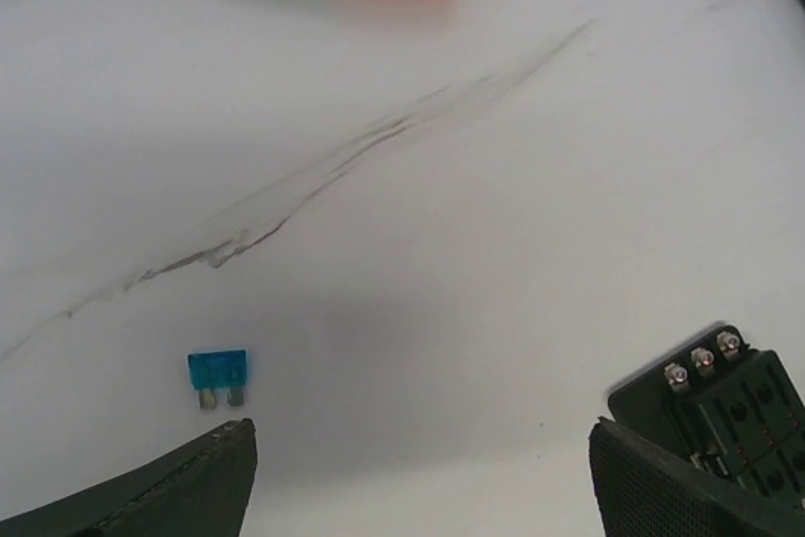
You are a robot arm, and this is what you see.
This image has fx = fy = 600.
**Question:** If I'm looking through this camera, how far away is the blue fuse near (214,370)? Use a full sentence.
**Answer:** Measured from the camera, the blue fuse near (214,370) is 199 mm away.

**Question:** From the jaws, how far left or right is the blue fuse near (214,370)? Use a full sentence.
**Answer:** The horizontal offset in the image from the tool tip to the blue fuse near (214,370) is 63 mm left.

